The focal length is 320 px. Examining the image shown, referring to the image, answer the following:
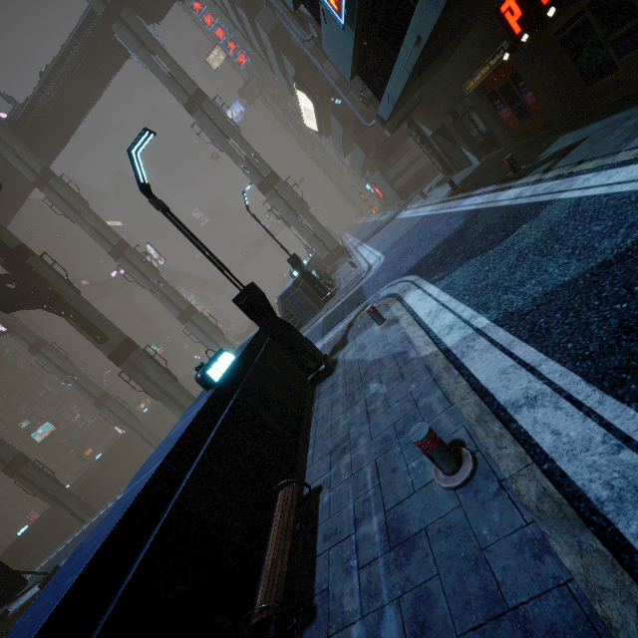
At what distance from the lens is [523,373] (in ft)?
11.8

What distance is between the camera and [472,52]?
34.0ft

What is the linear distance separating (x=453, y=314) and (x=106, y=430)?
78212mm

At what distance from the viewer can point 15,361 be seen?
5812 cm

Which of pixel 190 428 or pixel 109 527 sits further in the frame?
pixel 190 428

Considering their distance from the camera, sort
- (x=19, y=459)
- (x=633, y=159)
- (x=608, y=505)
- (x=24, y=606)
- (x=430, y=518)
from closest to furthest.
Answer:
1. (x=608, y=505)
2. (x=430, y=518)
3. (x=633, y=159)
4. (x=24, y=606)
5. (x=19, y=459)

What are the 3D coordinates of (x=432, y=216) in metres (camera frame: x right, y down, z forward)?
(4.93, -4.45, 13.91)

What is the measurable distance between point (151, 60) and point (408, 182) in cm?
2432

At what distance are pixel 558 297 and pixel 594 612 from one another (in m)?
3.35

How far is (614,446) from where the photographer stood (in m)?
2.41

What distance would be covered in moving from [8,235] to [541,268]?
2941 cm

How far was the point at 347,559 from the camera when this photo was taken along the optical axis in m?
3.41

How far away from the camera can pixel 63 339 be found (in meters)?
64.5

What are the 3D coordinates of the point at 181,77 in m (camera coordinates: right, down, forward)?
(-11.75, -20.72, 27.34)

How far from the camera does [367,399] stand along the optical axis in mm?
5754

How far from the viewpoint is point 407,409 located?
4660mm

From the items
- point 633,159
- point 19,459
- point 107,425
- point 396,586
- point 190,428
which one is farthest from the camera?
point 107,425

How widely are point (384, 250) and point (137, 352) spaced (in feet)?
61.5

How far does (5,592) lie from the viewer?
1259 cm

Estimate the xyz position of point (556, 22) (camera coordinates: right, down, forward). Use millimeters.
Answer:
(5733, -7151, 7691)

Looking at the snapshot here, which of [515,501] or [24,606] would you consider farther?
[24,606]

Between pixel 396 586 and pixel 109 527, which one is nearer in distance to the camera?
pixel 396 586

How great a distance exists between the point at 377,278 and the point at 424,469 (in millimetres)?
9607
